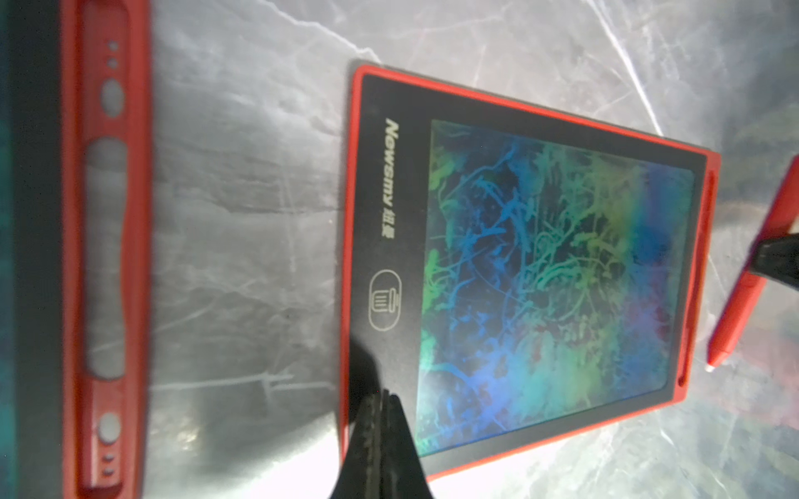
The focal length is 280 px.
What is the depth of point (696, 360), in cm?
18.6
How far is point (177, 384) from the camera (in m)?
0.084
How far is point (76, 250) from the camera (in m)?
0.072
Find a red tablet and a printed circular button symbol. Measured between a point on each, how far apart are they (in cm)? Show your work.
Red tablet: pixel (528, 222), depth ≈ 12.1 cm
Printed circular button symbol: pixel (387, 283), depth ≈ 10.1 cm
Difference in the image plane ≈ 6.5 cm
Depth difference = 12.1 - 10.1 = 2.0 cm
Total distance = √(difference in the image plane² + depth difference²) = √(6.5² + 2.0²) = 6.8 cm
